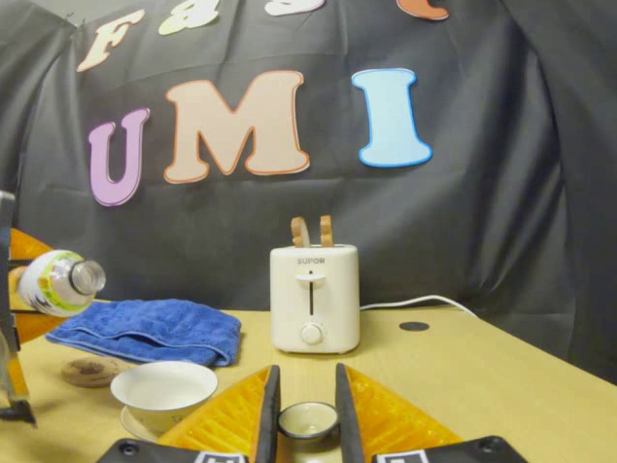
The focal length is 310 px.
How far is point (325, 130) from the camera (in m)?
0.770
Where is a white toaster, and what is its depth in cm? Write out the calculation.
Pixel: (316, 302)
Endpoints: (270, 299), (359, 299)
Span in pixels = 359 − 270 = 89 px
True span ≈ 13.6 cm
Distance = focal length × true span / span in pixels = 310 × 13.6 / 89 = 47.4 cm
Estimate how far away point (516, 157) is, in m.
0.687
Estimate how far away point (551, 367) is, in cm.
29.9
